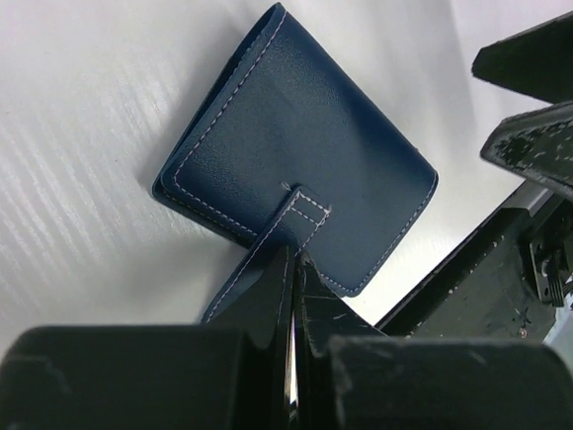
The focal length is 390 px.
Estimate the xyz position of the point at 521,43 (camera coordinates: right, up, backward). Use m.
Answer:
(0.105, 0.076, -0.169)

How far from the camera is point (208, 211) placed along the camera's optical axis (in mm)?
134

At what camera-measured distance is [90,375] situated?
0.105 ft

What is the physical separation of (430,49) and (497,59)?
41 millimetres

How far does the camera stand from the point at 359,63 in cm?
17.9

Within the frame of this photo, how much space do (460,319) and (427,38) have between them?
0.171 m

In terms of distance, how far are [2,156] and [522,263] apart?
317 millimetres

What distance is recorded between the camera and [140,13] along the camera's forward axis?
124mm

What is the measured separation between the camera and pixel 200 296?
147 millimetres

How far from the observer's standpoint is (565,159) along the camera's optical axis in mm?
115

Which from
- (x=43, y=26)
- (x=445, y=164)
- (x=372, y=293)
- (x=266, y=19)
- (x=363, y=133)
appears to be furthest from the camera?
(x=445, y=164)

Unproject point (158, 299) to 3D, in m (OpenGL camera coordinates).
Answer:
(-0.046, -0.030, -0.138)

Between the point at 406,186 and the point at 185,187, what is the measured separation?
0.096 m

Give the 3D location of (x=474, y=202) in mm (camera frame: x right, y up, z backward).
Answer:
(122, 8, -247)

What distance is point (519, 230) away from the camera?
27.8cm

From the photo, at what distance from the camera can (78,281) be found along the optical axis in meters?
0.123

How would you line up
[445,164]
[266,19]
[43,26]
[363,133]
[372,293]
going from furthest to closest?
1. [445,164]
2. [372,293]
3. [363,133]
4. [266,19]
5. [43,26]

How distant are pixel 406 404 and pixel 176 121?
4.91 inches

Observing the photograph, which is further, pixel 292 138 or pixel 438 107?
pixel 438 107

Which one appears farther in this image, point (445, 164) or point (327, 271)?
point (445, 164)

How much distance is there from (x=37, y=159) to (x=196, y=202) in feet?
0.157

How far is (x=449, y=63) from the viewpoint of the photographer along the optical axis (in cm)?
21.6

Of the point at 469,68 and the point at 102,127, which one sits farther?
the point at 469,68
